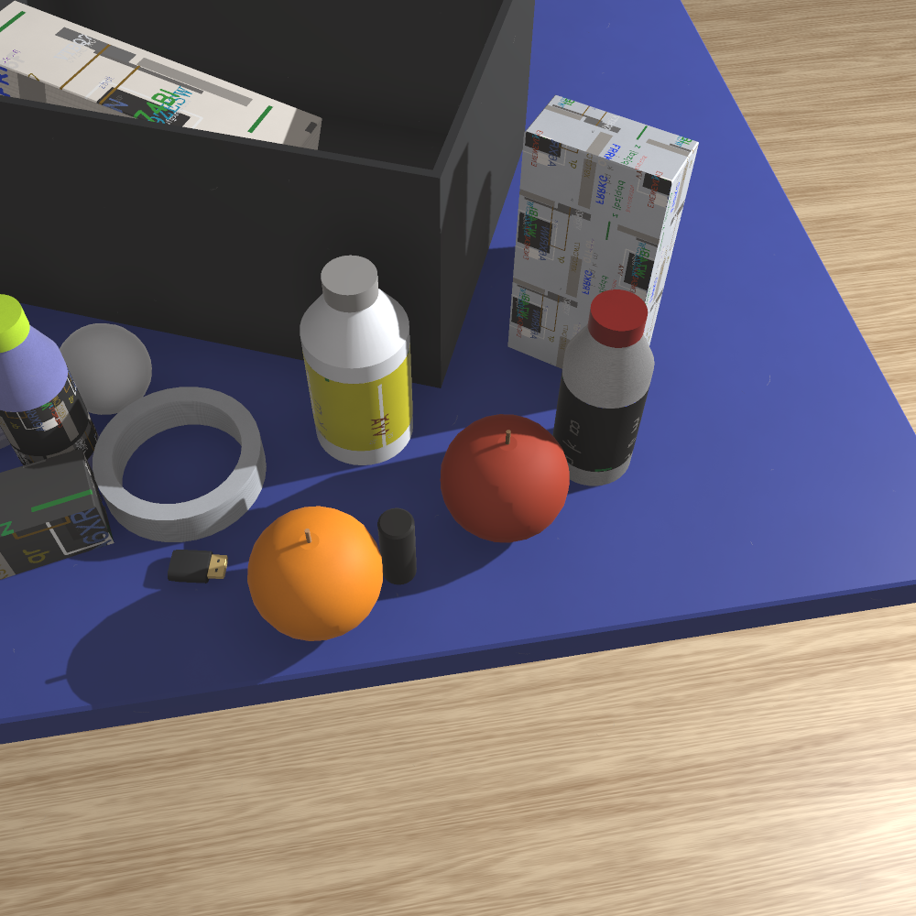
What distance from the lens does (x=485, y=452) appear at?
1.815ft

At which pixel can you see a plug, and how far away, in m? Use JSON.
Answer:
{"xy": [196, 566], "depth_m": 0.576}

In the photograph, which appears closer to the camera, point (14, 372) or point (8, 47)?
point (14, 372)

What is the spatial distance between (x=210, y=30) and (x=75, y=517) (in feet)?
1.423

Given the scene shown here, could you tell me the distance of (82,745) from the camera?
1338 millimetres

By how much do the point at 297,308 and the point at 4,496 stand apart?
0.203m

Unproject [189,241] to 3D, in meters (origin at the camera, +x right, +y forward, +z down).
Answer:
(-0.162, 0.613, -0.130)

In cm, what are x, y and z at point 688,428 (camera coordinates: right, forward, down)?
(14.7, 64.9, -1.9)

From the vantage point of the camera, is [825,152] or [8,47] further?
[825,152]

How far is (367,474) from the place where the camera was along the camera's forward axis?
24.59 inches

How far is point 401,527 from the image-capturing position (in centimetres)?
54.2

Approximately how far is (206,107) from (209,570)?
0.973 ft

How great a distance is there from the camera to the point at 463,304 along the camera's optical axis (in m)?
0.686

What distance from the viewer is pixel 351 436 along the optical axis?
60.5 centimetres

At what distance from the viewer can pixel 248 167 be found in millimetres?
554

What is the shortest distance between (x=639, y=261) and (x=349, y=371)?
0.174 meters

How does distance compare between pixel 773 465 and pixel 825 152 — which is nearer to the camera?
pixel 773 465

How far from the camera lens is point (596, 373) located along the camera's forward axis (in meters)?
0.546
